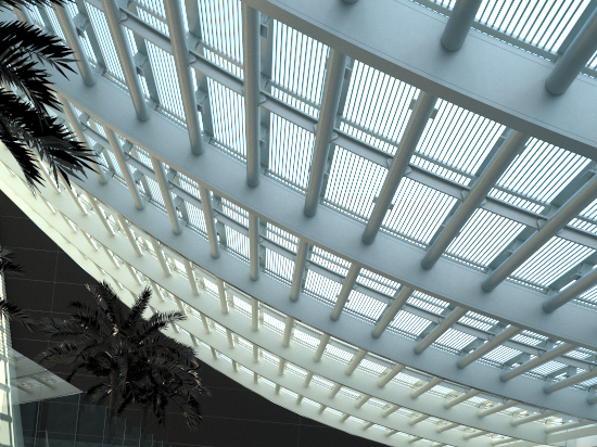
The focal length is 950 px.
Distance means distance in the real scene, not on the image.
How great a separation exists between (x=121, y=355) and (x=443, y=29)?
65.6 ft

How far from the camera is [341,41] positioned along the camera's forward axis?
861 cm

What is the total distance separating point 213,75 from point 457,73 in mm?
4105

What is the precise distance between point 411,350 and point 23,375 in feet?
32.6

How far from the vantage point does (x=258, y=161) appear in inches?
537

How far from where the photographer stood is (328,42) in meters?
8.73

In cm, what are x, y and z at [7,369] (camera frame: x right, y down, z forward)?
(-358, 175, 1146)

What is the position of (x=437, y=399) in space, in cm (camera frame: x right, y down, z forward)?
(387, 480, 2589)

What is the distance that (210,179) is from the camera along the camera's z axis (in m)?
14.6

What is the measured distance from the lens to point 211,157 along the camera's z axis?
1466 cm

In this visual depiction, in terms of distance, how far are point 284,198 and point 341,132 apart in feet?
10.0

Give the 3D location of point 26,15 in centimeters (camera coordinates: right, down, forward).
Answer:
(-380, -282, 1412)

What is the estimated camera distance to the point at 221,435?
1486 inches

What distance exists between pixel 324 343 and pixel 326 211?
9111mm

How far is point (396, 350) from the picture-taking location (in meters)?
20.1

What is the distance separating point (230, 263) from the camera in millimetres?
20479

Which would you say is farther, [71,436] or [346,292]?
[346,292]

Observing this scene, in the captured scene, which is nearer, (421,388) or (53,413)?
(53,413)

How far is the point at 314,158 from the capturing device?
12.3 metres

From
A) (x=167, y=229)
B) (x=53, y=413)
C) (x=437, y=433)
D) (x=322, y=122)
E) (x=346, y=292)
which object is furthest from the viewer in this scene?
(x=437, y=433)

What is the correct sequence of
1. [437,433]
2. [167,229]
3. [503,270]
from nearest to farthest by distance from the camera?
[503,270] < [167,229] < [437,433]

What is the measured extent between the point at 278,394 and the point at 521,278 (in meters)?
24.5

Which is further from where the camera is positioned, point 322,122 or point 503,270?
point 503,270
